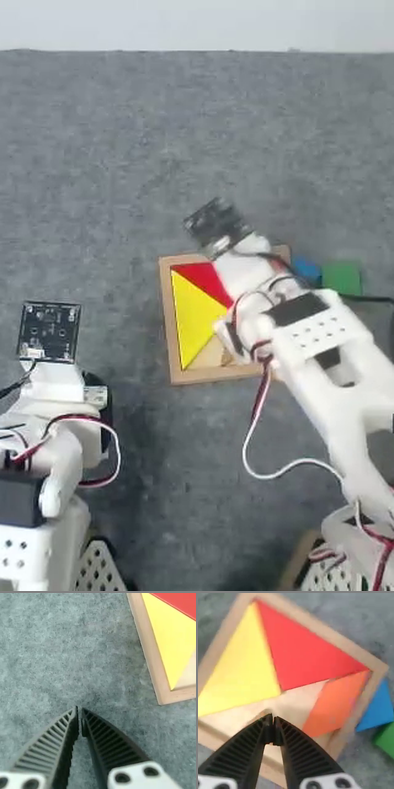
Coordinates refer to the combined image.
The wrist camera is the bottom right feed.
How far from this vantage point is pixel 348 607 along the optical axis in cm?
14.8

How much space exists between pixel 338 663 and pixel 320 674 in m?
0.015

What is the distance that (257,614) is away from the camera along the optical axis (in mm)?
128

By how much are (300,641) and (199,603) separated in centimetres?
7.9

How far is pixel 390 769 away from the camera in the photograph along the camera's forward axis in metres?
0.159

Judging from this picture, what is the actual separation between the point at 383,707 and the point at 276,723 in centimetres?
8.7

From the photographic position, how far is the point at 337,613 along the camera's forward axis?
14.7 centimetres

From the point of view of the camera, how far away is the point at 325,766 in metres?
0.084

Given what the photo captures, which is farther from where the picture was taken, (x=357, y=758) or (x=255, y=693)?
(x=357, y=758)

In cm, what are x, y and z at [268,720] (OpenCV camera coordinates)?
(-1.7, 1.8, 11.1)

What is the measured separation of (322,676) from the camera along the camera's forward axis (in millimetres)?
136

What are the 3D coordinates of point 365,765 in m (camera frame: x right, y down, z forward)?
(0.057, 0.062, 0.155)

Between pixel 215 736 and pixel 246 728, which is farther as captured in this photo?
pixel 215 736

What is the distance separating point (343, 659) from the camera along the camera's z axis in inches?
5.44

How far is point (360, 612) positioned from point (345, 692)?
0.066 metres

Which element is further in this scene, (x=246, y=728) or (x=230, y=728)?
(x=230, y=728)

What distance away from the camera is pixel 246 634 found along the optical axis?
0.419ft
